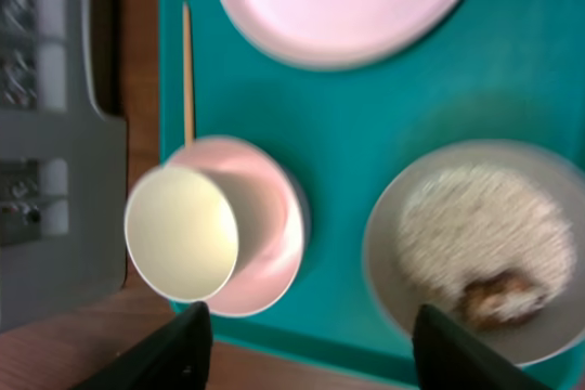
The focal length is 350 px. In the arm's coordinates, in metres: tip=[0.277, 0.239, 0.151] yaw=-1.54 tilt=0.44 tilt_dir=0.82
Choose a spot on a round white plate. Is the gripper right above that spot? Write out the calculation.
Round white plate: pixel (322, 34)
Spot straight below the gripper: (374, 231)
Gap right in the picture ≈ -0.045 m
Gap up in the picture ≈ 0.125 m
Picture right, in the arm's axes = (cos(yaw), sin(yaw)) = (cos(-1.54), sin(-1.54)) = (0.031, -1.000)
Picture up, in the arm's axes = (-sin(yaw), cos(yaw)) = (1.000, 0.031)
Move = gap right × picture right + gap up × picture up = -0.045 × (0.031, -1.000) + 0.125 × (1.000, 0.031) = (0.124, 0.049) m
Target = tip + move = (0.277, 0.239) + (0.124, 0.049) = (0.401, 0.288) m
Length of the move = √(0.124² + 0.049²) = 0.133 m
Lined up (within 0.02 m)? 0.133 ≥ 0.02, so no
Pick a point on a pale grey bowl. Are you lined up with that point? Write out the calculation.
Pale grey bowl: pixel (575, 313)
Spot straight below the gripper: (374, 231)
Gap right in the picture ≈ 0.104 m
Gap up in the picture ≈ -0.036 m
Picture right, in the arm's axes = (cos(yaw), sin(yaw)) = (cos(-1.54), sin(-1.54)) = (0.031, -1.000)
Picture up, in the arm's axes = (-sin(yaw), cos(yaw)) = (1.000, 0.031)
Move = gap right × picture right + gap up × picture up = 0.104 × (0.031, -1.000) + (-0.036) × (1.000, 0.031) = (-0.033, -0.105) m
Target = tip + move = (0.277, 0.239) + (-0.033, -0.105) = (0.244, 0.134) m
Length of the move = √((-0.033)² + (-0.105)²) = 0.110 m
Lined up (within 0.02 m)? 0.110 ≥ 0.02, so no
